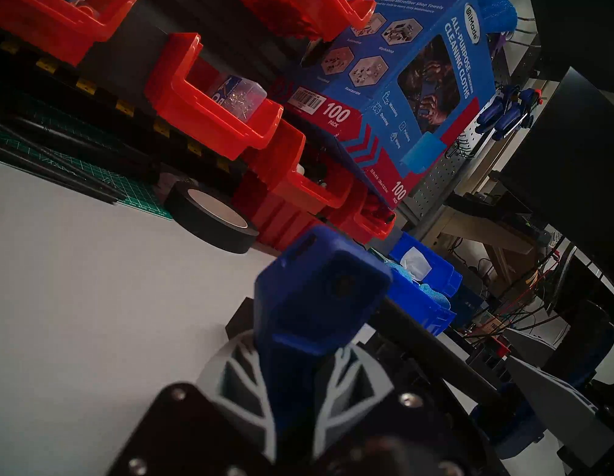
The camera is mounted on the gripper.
For this image, determine the depth of the spot at <144, 397>. In centimeters, please. Answer: About 10.3 centimeters
Of the spot at <479, 191> and the spot at <535, 244>, which one is farther from the camera? Answer: The spot at <479, 191>
What's the camera depth reading for the spot at <325, 179> (centimeters)? Answer: About 38.3 centimeters
Which one is deeper in the image, the spot at <71, 160> or the spot at <510, 14>? Answer: The spot at <510, 14>
Find the distance between the spot at <229, 134> and the camera. In centimeters, please. Answer: About 26.6 centimeters
I'm wondering how far the spot at <325, 179> is from the spot at <510, 14>. In centimeters, please. Answer: About 31.6 centimeters
